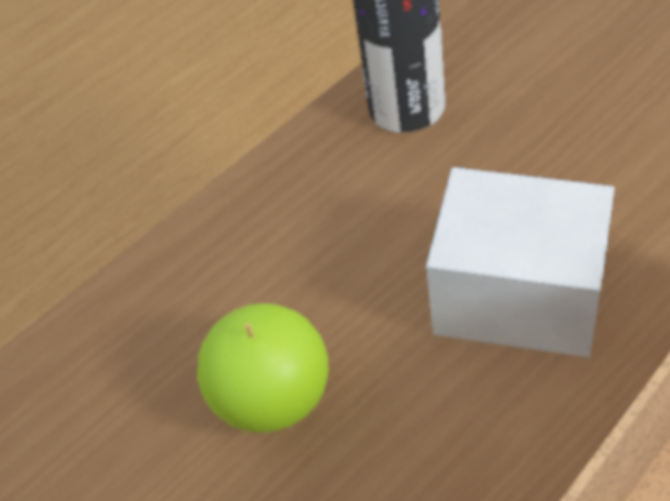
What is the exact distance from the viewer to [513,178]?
0.550m

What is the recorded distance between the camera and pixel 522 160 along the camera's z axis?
648mm

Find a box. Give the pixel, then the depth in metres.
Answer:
(518,261), 0.515 metres

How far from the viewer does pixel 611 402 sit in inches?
20.96

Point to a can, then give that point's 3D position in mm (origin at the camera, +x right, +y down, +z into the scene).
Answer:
(401, 40), at (41, -128, 607)

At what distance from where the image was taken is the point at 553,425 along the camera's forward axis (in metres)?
0.529

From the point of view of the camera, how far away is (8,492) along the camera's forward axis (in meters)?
0.550

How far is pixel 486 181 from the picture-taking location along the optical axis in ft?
1.807

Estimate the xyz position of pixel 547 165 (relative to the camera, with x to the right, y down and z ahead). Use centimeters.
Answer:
(14.0, -5.6, 64.2)

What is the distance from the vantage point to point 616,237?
1.968ft

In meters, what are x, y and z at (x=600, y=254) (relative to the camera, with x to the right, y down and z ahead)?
(0.140, 0.002, 0.510)

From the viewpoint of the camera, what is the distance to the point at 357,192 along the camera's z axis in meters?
0.649
